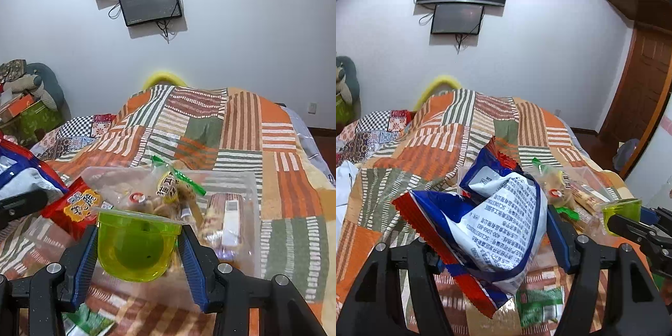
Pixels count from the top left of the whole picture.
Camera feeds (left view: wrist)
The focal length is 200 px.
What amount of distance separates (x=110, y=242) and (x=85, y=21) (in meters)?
1.690

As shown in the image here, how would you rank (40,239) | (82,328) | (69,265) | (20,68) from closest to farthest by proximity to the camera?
1. (69,265)
2. (82,328)
3. (40,239)
4. (20,68)

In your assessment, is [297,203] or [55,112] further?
[55,112]

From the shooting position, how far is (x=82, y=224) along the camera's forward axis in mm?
226

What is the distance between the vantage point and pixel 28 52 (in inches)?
50.85

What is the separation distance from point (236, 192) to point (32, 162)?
24.6 centimetres

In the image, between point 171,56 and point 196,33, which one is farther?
point 171,56

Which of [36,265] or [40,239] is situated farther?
[40,239]

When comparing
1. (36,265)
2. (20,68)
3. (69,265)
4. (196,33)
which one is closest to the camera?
(69,265)

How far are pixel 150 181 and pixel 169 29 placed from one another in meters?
1.387

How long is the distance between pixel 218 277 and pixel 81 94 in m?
1.809

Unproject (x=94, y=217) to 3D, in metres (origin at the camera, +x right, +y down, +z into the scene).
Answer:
(-0.096, 0.066, 0.245)

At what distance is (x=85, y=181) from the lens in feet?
0.981

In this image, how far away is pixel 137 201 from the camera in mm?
205

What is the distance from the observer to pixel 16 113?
3.826ft

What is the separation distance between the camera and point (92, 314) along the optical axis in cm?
15.7

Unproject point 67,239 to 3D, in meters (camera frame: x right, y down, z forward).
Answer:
(-0.156, 0.111, 0.270)

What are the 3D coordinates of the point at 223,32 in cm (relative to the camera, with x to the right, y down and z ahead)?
(43.1, -95.8, 113.7)

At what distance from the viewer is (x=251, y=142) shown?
52.7cm

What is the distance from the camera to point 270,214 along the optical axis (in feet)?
0.869

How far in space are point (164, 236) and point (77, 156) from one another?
518 mm

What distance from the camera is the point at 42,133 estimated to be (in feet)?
3.711

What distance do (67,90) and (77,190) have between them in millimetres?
1651
